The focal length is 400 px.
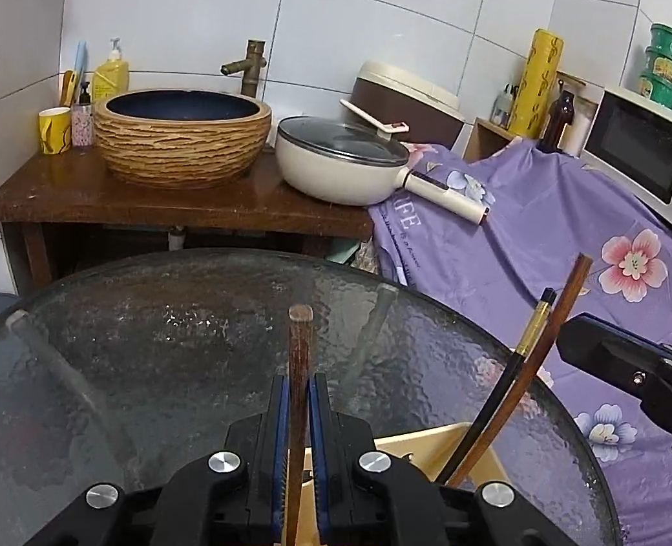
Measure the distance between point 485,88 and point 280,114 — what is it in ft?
2.238

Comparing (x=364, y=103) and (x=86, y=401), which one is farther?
(x=364, y=103)

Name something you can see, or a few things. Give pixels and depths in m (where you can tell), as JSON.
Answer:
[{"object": "lidded cream pan", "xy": [341, 159], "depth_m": 0.708}, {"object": "purple flowered cloth", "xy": [528, 237], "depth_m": 0.824}, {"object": "dark wooden counter", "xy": [95, 195], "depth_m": 0.636}, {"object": "table", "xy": [108, 366], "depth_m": 0.354}, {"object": "brown chopstick", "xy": [297, 405]}]

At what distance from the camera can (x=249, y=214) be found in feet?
2.302

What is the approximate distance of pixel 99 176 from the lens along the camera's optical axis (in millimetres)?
702

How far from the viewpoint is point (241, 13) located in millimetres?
859

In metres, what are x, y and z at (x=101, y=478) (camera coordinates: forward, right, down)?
(0.256, -0.193, 0.173)

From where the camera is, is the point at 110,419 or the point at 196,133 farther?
the point at 196,133

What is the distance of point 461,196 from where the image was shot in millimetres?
753

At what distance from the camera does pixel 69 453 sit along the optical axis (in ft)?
0.860

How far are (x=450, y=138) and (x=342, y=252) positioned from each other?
44.9 cm

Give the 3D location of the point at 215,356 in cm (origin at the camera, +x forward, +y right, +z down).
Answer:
(40.9, -13.0, 9.0)

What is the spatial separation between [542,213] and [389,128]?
0.425 meters

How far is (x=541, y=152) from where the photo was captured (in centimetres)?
94.5

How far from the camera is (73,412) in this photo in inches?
11.68

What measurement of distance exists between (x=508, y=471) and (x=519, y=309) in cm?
43.2

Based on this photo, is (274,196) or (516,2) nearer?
(274,196)

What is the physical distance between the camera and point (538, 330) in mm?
201
